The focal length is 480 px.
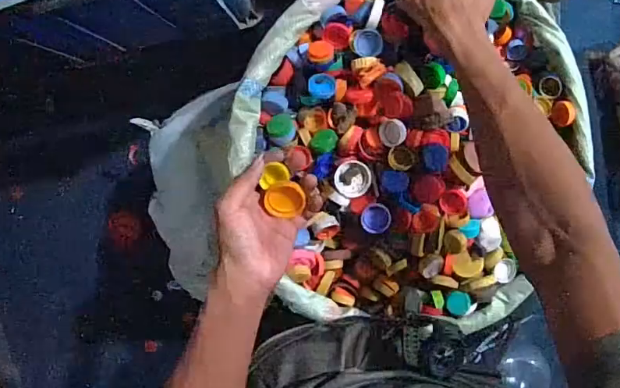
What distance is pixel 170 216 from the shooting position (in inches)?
34.59

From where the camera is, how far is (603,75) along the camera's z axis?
3.955ft

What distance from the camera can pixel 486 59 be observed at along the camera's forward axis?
0.40 m

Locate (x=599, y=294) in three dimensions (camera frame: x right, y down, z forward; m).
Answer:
(0.191, 0.075, 0.274)

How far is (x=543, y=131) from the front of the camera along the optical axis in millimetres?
354

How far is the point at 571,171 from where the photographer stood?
1.093 feet

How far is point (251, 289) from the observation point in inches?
16.78

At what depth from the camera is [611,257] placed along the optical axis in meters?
0.29

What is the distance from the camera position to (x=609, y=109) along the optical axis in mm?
1212

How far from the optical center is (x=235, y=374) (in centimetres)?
42.9
